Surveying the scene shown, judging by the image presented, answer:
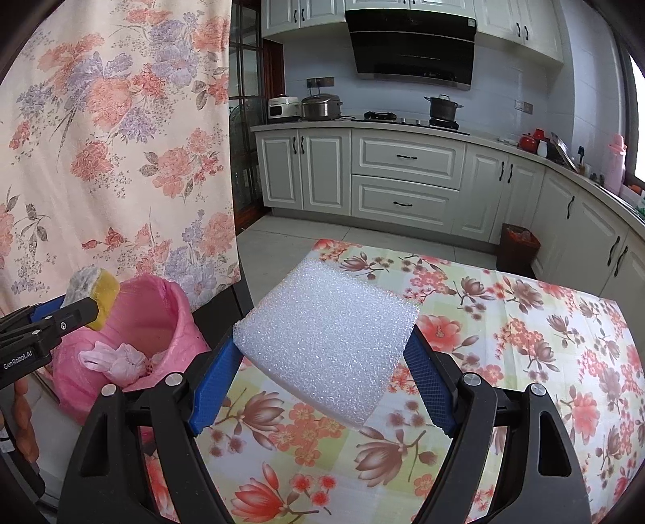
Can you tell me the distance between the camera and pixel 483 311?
32.8 centimetres

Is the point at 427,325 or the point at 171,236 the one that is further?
the point at 171,236

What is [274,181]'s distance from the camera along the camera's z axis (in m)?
1.84

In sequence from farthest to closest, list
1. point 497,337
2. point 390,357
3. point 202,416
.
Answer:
point 497,337, point 390,357, point 202,416

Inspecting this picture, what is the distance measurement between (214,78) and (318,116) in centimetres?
127.4

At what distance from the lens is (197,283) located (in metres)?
0.58

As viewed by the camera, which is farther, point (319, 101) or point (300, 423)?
point (319, 101)

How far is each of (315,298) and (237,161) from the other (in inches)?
83.59

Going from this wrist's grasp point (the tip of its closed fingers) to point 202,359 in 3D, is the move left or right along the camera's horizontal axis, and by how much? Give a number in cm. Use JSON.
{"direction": "left", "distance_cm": 4.8}

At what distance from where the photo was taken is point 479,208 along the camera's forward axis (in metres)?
1.35

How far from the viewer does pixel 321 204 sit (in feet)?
5.92

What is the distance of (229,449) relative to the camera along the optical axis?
0.636ft

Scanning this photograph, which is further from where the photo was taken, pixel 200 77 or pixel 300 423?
pixel 200 77

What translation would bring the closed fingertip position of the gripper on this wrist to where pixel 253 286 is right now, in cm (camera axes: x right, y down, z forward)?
(-39.2, 7.3, 121.8)

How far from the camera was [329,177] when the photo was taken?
5.436 ft

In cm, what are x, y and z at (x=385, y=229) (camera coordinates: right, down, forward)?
(44.2, -26.8, 173.0)

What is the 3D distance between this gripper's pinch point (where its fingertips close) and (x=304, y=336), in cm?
3.2

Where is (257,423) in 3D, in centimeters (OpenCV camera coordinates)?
(-7.1, 16.8, 22.1)

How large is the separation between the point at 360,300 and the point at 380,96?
6.803 ft

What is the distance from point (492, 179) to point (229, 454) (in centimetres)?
169.8

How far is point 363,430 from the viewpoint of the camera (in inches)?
8.39

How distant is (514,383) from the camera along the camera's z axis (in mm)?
222

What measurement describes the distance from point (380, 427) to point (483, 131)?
208.2 cm

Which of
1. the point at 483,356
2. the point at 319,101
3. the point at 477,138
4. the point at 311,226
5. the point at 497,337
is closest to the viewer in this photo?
the point at 483,356

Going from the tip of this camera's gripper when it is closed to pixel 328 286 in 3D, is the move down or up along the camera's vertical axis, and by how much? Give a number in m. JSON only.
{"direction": "up", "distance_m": 0.027}

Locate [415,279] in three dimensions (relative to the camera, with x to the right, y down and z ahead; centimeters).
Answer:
(15.4, 2.2, 40.3)

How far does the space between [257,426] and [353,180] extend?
5.246 feet
